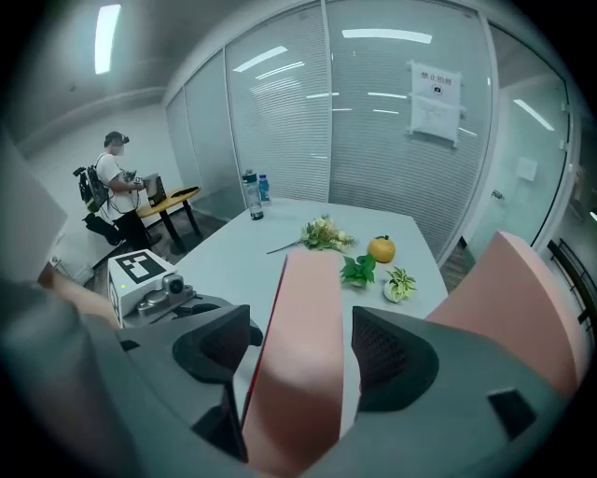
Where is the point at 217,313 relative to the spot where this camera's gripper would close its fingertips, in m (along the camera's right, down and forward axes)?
(-0.038, -0.010, -0.037)

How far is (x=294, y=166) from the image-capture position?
3.835 feet

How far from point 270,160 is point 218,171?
97.3 centimetres

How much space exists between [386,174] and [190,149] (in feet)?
9.032

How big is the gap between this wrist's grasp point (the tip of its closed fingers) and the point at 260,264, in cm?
39.6

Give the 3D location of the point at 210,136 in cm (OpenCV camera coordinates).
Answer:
(-112.5, -131.6, 143.0)

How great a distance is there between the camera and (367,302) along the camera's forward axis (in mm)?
343

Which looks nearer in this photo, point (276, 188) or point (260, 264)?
point (260, 264)

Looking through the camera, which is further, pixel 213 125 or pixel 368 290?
pixel 213 125

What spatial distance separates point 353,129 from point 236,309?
1.142 m

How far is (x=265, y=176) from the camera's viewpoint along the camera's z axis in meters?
0.811

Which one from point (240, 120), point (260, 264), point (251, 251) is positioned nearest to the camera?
point (260, 264)

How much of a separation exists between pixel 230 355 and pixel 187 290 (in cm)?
14.5

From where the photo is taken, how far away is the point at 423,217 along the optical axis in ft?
2.780

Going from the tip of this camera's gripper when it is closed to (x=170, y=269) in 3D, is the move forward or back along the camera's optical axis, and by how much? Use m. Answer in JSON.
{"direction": "forward", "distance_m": 0.049}

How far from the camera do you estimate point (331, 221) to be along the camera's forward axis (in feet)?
1.917

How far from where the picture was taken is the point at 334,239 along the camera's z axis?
513mm

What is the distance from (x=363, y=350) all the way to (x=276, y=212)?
2.561ft

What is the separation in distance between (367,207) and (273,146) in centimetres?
98.7

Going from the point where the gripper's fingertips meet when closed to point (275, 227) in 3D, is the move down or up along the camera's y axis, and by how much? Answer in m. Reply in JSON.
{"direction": "up", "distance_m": 0.103}

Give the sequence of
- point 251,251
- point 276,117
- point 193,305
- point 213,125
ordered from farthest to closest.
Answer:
point 213,125 → point 276,117 → point 251,251 → point 193,305

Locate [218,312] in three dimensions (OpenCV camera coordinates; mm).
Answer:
(-45, 43, 70)

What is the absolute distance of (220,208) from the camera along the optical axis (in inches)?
86.35

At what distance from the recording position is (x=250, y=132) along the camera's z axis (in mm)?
1168

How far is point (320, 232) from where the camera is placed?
53.7cm

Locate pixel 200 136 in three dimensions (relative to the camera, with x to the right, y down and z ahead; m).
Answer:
(-1.380, -1.443, 1.517)

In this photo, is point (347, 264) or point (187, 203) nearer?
point (347, 264)
